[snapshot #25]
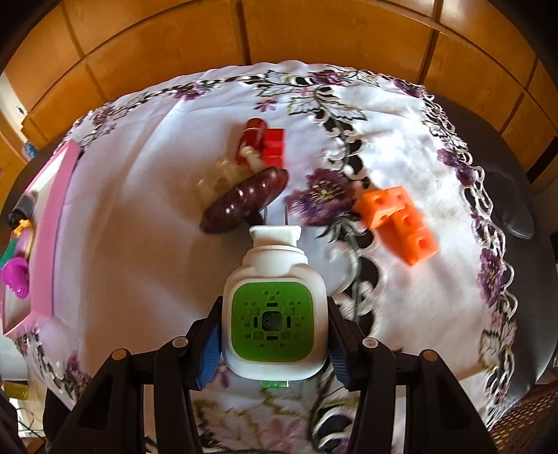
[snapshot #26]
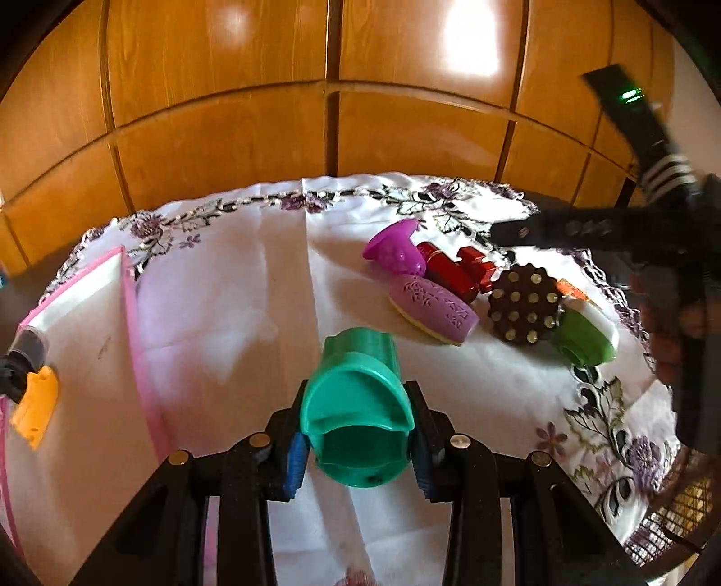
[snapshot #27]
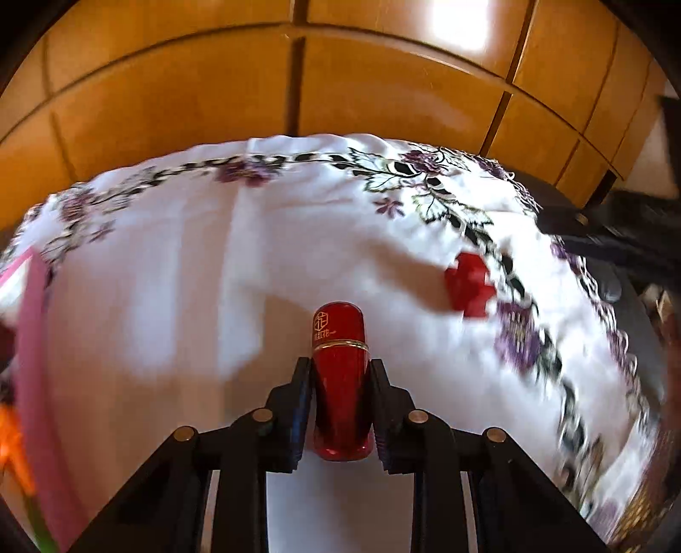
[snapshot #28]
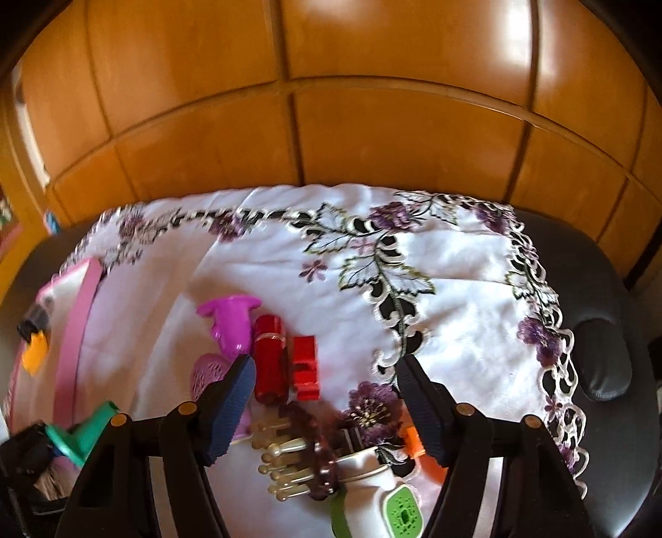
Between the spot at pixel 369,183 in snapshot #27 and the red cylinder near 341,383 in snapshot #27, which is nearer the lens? the red cylinder near 341,383 in snapshot #27
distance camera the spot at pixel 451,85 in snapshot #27 298 millimeters
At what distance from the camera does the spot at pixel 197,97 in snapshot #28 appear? 284 millimeters
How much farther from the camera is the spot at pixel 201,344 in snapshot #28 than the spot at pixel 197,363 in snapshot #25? 143 millimeters
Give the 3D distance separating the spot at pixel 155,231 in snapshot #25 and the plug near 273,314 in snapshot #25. 131 millimeters
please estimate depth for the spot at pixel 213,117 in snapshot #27 270 millimeters
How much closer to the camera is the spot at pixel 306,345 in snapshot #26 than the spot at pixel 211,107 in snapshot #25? 45 millimeters
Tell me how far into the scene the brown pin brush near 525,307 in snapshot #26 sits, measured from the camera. 177 millimeters
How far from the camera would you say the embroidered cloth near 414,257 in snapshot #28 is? 259 millimeters
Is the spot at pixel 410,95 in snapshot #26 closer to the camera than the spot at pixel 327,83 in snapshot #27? nope
